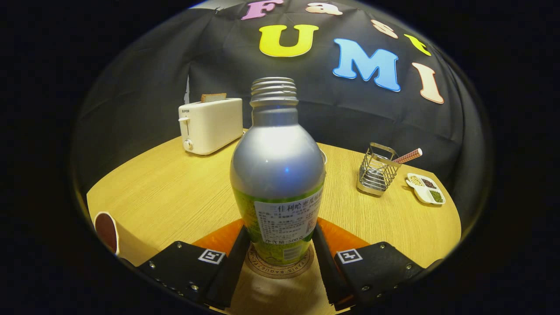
<question>Give me the range from the camera to the point at (x=367, y=181). Measure in centimetres. Round it. Reply in plain English.</question>
<answer>The point at (x=367, y=181) is at a depth of 27 centimetres.</answer>
<question>the depth at the point at (x=282, y=111) (centimetres)? Round it. Reply in plain English.</question>
<answer>The z-distance from the camera to the point at (x=282, y=111) is 7 centimetres.</answer>
<question>Report the depth value at the point at (x=381, y=145). Measure in centimetres. Round it. Reply in plain English.</question>
<answer>The point at (x=381, y=145) appears at a camera distance of 28 centimetres.</answer>
<question>The point at (x=191, y=161) and the point at (x=180, y=237): which of them is farther from the lens? Reply in plain English.</question>
<answer>Of the point at (x=191, y=161) and the point at (x=180, y=237), the more distant from the viewpoint is the point at (x=191, y=161).</answer>
